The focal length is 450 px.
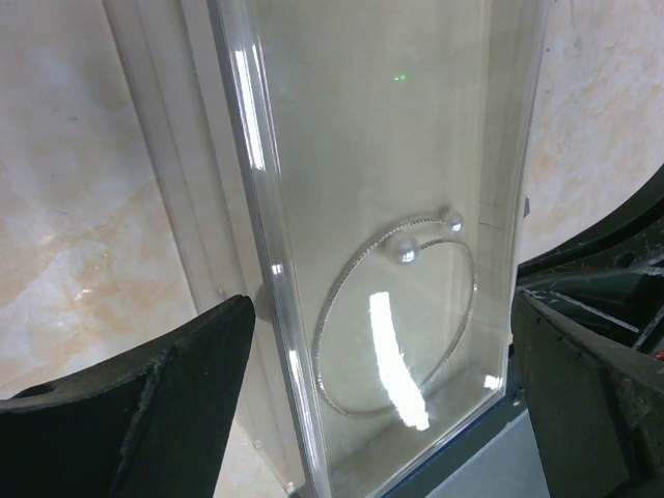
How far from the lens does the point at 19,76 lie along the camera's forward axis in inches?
6.83

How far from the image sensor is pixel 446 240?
21.9cm

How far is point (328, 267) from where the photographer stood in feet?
0.614

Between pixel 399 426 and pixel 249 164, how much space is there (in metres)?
0.183

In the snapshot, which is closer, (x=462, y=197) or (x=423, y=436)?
(x=462, y=197)

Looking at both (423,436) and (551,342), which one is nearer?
(551,342)

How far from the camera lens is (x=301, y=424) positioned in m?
0.163

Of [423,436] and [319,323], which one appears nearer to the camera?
[319,323]

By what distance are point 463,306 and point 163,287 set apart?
6.19 inches

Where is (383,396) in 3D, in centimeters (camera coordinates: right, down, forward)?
(2.7, 7.8, 23.5)

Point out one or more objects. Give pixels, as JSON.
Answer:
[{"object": "box", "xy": [275, 156]}]

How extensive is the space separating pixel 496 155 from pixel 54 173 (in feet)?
0.620

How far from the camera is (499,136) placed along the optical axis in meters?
0.201

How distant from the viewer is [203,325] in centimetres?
11.6

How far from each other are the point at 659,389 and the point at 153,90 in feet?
0.627

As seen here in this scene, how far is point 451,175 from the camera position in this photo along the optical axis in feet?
0.676

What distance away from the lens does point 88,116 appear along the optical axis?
0.190m

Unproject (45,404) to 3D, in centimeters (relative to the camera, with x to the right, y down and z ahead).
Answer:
(-4.0, 2.2, 6.7)
